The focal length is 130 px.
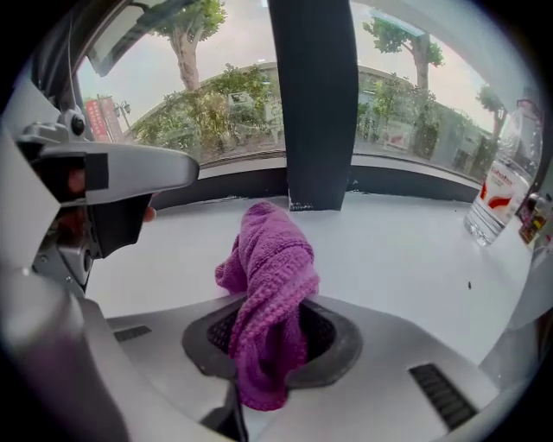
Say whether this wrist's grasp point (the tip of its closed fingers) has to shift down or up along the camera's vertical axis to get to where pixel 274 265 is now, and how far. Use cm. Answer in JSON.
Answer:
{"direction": "up", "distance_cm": 2.5}

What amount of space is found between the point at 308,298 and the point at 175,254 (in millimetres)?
182

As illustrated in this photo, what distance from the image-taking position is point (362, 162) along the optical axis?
180mm

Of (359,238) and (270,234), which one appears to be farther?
(359,238)

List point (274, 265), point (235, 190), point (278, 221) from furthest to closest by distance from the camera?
point (235, 190)
point (278, 221)
point (274, 265)

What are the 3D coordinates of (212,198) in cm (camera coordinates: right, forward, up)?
(-11.9, 22.9, 4.9)

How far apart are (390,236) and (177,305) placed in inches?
10.35

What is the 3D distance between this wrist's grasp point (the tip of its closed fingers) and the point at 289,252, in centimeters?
4.1

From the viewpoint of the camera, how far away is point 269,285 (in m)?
0.075

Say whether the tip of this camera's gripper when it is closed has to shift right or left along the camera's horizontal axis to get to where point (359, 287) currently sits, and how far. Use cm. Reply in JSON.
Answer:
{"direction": "right", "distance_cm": 8.5}

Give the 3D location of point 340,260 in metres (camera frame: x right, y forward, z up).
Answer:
(0.067, 0.125, -0.038)

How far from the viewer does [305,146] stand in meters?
0.123

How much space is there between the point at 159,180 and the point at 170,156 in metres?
0.016

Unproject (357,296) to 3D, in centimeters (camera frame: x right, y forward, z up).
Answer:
(7.3, 9.7, -6.5)

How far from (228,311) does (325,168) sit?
0.525ft

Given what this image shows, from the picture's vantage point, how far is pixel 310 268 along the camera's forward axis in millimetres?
90

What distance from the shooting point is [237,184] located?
208 millimetres

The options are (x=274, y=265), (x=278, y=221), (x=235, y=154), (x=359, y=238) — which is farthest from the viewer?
(x=235, y=154)

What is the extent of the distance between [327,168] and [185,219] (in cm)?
24.3

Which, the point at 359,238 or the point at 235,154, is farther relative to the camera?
the point at 235,154

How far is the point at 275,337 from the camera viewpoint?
0.074 m

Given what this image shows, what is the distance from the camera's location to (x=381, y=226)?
0.482 feet

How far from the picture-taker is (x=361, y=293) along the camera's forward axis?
9.8 cm

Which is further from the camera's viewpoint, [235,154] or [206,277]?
[235,154]

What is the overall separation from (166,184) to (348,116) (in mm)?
163

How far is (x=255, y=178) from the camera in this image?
0.653 feet

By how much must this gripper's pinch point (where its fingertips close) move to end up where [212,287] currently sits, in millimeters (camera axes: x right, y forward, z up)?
(-59, 14, -13)
